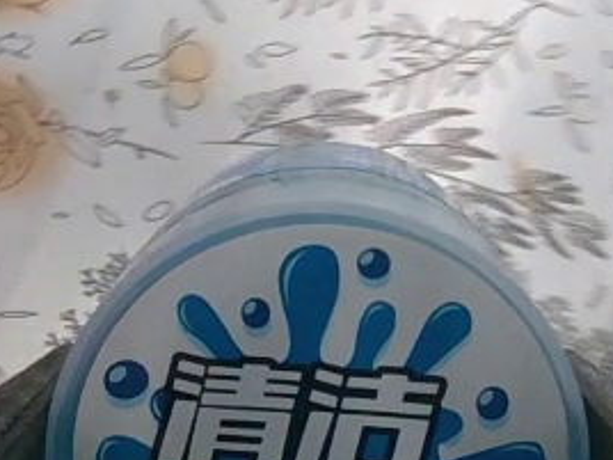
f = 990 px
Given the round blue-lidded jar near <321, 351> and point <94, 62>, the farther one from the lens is point <94, 62>.
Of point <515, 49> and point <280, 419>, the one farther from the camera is point <515, 49>.
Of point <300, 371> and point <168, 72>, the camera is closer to point <300, 371>.
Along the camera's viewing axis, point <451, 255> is 0.106 meters out.
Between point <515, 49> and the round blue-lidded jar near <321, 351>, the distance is 0.174 meters.
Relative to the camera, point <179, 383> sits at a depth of 0.109 meters.
